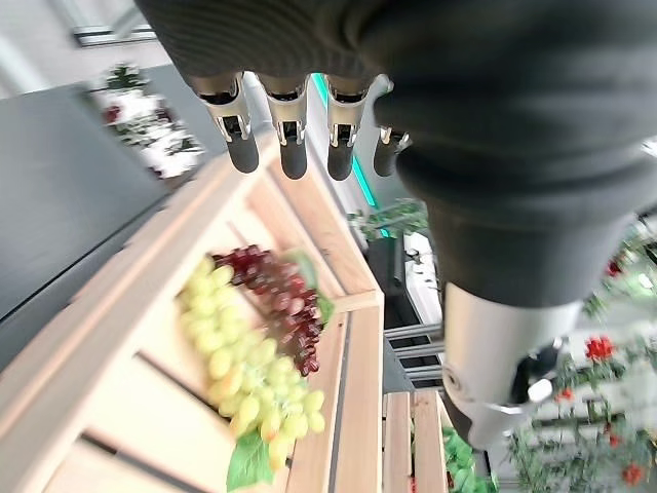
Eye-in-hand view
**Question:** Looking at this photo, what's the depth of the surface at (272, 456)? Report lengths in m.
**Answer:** Seen from the camera, the surface at (272, 456) lies at a depth of 0.322 m.

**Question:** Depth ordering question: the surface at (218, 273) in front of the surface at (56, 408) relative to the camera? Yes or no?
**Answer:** No.

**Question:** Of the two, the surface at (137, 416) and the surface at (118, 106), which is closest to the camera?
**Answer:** Comparing how far the surface at (137, 416) and the surface at (118, 106) are from the camera, the nearer is the surface at (137, 416).

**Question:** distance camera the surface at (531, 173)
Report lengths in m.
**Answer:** The scene depth at the surface at (531, 173) is 0.052 m.

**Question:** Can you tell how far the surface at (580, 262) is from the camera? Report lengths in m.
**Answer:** From where the picture was taken, the surface at (580, 262) is about 0.060 m away.

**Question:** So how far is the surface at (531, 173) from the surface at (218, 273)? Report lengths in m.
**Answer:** Going straight from the surface at (531, 173) to the surface at (218, 273) covers 0.314 m.

